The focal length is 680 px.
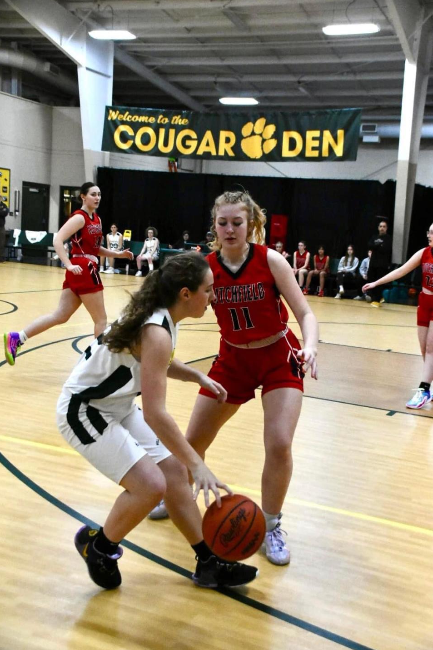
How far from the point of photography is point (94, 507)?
3.42 meters

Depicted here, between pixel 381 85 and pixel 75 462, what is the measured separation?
767 inches

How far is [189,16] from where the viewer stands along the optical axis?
1637 centimetres

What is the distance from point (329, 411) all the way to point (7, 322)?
15.8ft

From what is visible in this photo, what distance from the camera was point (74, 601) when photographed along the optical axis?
255 centimetres

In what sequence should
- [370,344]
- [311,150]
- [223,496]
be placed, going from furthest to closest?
[311,150] > [370,344] > [223,496]

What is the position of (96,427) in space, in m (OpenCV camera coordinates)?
(-0.47, 0.40, 2.61)

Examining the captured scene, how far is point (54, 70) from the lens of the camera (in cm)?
2093

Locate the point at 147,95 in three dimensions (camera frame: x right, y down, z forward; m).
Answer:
(-2.51, -8.37, 24.65)

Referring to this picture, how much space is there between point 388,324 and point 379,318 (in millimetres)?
868

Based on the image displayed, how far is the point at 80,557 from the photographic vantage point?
9.58 ft

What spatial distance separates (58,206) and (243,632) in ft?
70.9

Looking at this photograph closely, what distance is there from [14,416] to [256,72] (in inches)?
709

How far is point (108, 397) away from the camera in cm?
264

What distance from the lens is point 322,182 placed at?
62.4ft

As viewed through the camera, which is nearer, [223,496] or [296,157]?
[223,496]

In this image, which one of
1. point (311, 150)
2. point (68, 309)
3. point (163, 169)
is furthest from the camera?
point (163, 169)

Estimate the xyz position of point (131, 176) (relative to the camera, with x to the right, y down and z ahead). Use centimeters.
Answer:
(-256, -449, 2044)

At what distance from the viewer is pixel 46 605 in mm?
2507

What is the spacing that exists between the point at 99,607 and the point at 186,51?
18800 mm

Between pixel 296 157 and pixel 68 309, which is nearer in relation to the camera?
pixel 68 309

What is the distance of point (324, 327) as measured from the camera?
10976 mm

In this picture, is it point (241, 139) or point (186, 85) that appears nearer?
point (241, 139)
